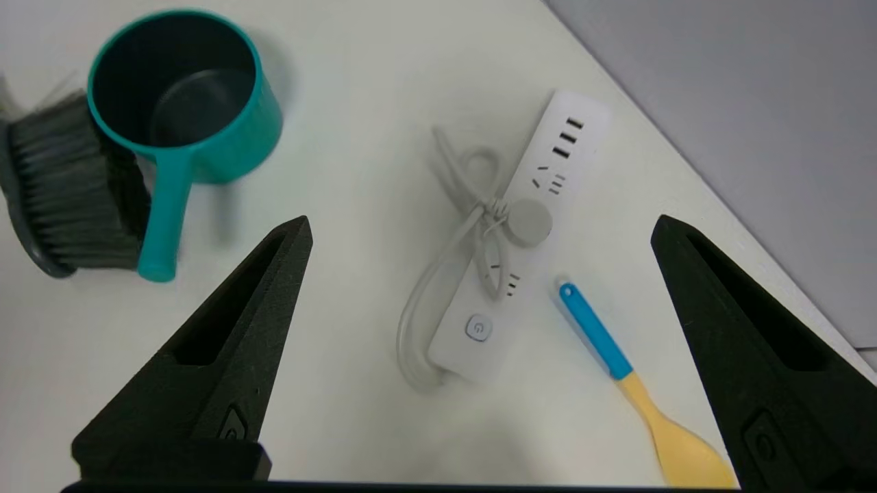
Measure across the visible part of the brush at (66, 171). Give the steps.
True size ≈ 12.2 cm
Edge pixels: (45, 108), (100, 268)
Apparent size = √((100 − 45)² + (268 − 108)²) = 169 px
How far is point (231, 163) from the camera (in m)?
0.319
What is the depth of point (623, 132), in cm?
38.1
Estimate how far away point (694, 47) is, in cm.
31.8
